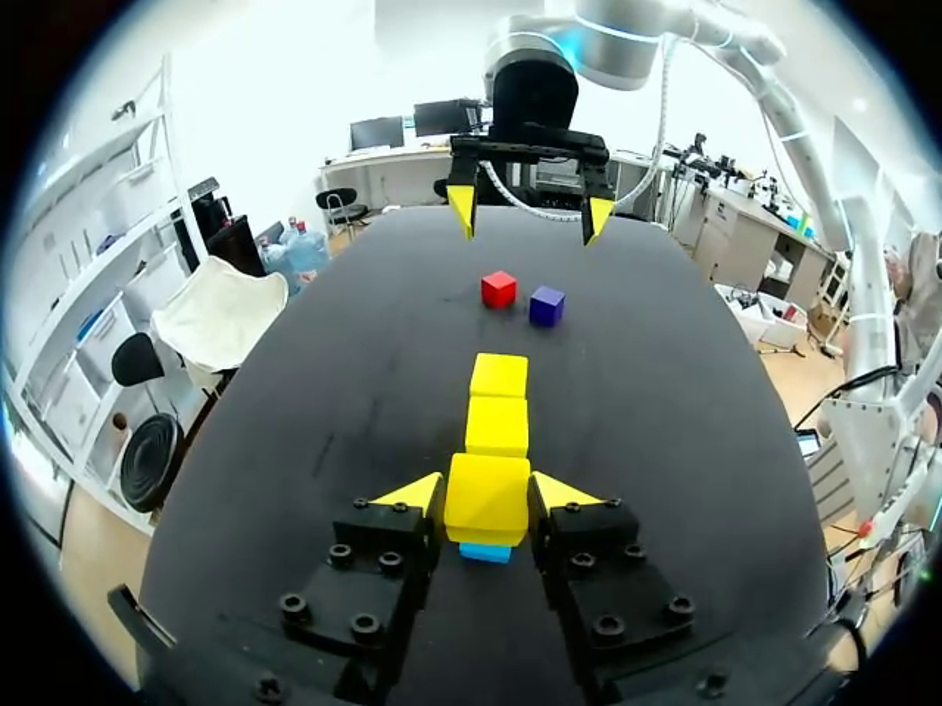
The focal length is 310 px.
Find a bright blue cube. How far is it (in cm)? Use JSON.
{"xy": [498, 555], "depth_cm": 15.8}
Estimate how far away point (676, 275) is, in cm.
44.8
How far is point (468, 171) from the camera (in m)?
0.21
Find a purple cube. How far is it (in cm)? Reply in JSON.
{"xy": [548, 300], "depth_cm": 33.1}
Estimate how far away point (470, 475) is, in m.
0.11
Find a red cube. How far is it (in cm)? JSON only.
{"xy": [498, 287], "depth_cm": 35.4}
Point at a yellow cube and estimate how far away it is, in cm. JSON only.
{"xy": [486, 500], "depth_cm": 10.5}
